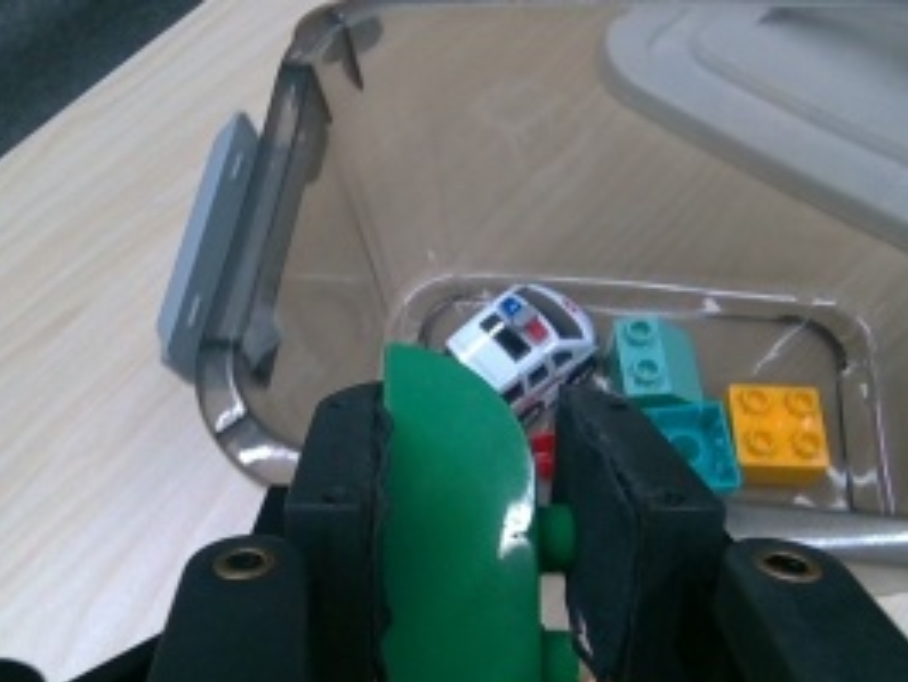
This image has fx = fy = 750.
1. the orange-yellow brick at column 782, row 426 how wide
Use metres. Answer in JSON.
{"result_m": 0.030}
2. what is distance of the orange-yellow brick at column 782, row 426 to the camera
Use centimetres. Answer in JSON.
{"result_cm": 26.5}
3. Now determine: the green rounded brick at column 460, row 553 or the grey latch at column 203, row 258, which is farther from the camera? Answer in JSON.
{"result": "grey latch"}
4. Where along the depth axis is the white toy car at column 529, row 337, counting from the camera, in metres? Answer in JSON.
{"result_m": 0.270}
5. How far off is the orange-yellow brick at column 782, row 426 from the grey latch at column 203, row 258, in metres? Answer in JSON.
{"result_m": 0.205}
